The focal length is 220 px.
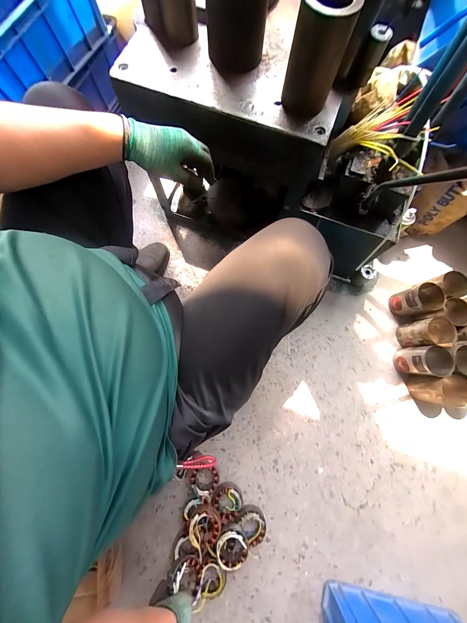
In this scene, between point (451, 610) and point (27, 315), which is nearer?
point (27, 315)

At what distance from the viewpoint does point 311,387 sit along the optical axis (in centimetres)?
75.2

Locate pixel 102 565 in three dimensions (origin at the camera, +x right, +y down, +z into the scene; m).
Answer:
(-0.309, 0.596, 0.521)

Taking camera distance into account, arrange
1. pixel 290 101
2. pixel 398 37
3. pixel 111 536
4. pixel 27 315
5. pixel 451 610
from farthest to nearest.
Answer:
1. pixel 451 610
2. pixel 398 37
3. pixel 290 101
4. pixel 111 536
5. pixel 27 315

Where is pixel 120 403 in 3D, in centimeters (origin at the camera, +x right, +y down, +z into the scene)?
(-10.9, 8.9, 21.5)

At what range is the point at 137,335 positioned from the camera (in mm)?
256

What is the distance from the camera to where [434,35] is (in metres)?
0.50

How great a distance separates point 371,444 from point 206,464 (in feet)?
2.02

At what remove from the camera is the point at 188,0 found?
1.363 feet

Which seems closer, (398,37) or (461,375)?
(398,37)

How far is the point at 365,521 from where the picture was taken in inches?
26.79

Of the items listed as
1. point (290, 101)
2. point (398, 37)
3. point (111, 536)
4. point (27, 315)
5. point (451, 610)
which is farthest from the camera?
point (451, 610)

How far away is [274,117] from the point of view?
434mm

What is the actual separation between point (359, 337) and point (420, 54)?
2.471ft

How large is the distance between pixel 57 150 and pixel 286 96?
16.46 inches

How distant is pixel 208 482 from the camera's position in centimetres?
68.5

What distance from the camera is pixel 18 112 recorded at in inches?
11.39

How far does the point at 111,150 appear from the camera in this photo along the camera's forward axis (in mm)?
350

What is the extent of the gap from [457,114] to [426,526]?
1.19 m

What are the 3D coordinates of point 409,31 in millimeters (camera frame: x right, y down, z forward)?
(440, -701, 555)

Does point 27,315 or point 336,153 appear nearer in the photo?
point 27,315

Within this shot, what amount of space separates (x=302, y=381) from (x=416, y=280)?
58.9cm

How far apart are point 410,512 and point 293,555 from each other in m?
0.39
